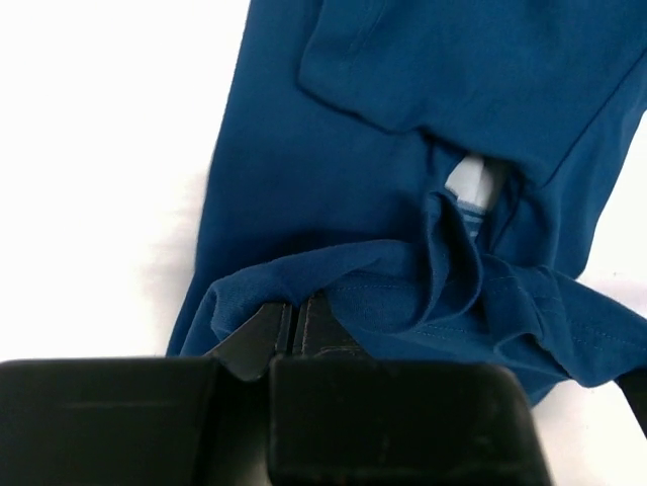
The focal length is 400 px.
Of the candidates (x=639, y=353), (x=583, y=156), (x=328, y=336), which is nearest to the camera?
(x=328, y=336)

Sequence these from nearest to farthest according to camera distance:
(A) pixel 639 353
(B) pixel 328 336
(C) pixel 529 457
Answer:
(C) pixel 529 457
(B) pixel 328 336
(A) pixel 639 353

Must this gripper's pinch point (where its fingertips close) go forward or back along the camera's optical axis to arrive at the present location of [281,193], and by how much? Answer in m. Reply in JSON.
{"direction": "forward", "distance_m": 0.043}

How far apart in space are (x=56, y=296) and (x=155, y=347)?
0.054m

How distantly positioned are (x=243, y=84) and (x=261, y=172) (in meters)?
0.040

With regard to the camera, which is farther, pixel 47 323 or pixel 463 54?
pixel 47 323

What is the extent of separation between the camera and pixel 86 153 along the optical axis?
0.578 feet

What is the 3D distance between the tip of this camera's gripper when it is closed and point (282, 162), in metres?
0.069

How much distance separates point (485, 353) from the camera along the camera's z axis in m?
0.171

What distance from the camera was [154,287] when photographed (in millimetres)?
199

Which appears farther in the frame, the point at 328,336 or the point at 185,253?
the point at 185,253

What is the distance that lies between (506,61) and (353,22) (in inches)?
2.77

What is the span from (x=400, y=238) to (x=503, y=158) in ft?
0.200

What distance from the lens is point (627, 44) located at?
0.176 m

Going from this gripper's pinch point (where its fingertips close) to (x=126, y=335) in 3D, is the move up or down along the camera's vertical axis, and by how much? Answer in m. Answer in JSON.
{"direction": "down", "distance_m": 0.029}

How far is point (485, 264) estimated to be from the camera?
18.2 centimetres

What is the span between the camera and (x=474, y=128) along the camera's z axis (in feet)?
0.589

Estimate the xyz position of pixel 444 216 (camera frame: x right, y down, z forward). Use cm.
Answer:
(5.8, -1.4, 18.0)

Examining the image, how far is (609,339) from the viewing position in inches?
6.61

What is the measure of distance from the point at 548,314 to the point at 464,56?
11.7cm

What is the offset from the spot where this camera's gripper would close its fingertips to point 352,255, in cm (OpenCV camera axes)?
(1.9, -1.3, 0.3)

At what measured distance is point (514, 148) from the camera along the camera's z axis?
181mm

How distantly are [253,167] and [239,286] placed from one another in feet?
0.256

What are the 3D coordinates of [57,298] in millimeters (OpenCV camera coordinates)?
(-126, 25, 192)

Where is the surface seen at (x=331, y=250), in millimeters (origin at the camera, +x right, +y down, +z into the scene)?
(6, 1, 151)

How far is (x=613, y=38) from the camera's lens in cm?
17.6

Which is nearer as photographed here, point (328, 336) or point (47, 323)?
point (328, 336)
